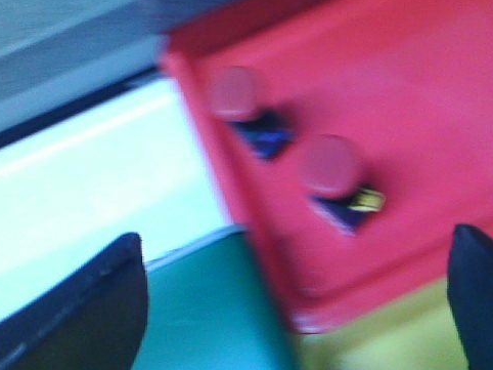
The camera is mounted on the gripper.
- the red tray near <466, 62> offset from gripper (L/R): right 125 millimeters
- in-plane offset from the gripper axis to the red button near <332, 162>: right 17 millimeters; down 45 millimeters
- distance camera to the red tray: 380 millimeters
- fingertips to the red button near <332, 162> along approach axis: 159 millimeters
